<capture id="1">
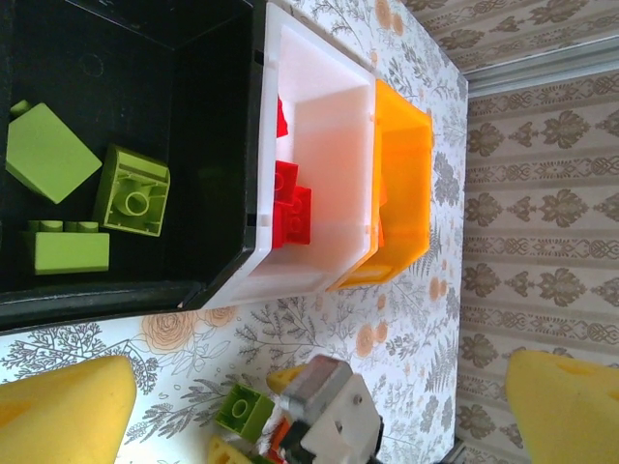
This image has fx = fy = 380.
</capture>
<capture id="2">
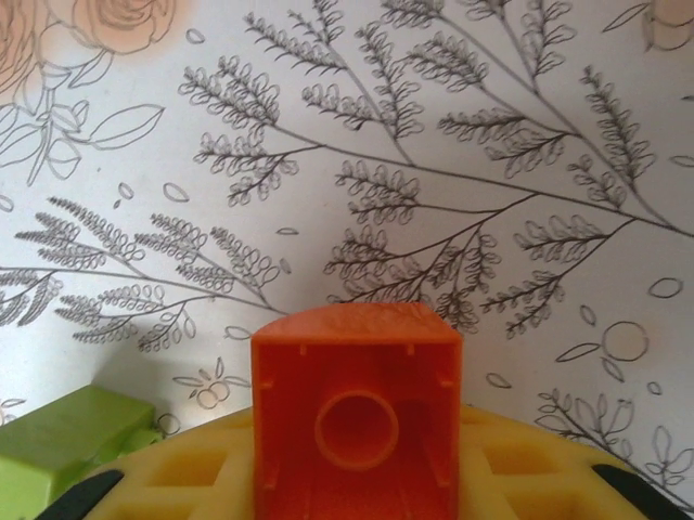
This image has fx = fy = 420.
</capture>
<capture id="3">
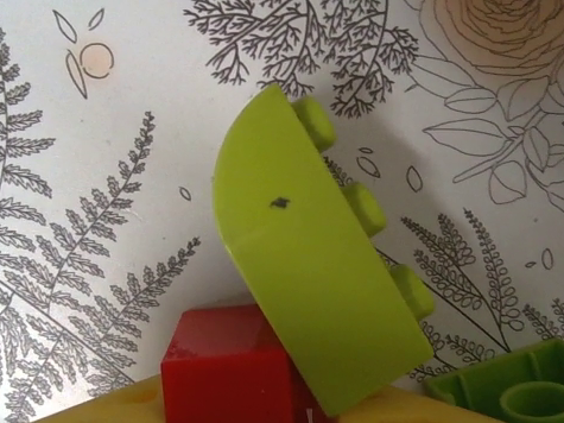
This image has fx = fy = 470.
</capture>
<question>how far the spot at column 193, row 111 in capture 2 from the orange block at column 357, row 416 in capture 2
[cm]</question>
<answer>8 centimetres</answer>
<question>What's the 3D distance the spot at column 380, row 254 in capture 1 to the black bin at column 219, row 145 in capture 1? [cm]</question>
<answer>24 centimetres</answer>
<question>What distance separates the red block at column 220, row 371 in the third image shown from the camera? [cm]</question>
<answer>7 centimetres</answer>
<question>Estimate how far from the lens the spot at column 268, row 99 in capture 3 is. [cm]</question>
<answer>7 centimetres</answer>
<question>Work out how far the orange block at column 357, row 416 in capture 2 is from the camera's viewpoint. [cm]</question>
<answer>7 centimetres</answer>
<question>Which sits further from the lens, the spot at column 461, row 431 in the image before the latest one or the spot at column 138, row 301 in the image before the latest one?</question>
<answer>The spot at column 138, row 301 in the image before the latest one</answer>
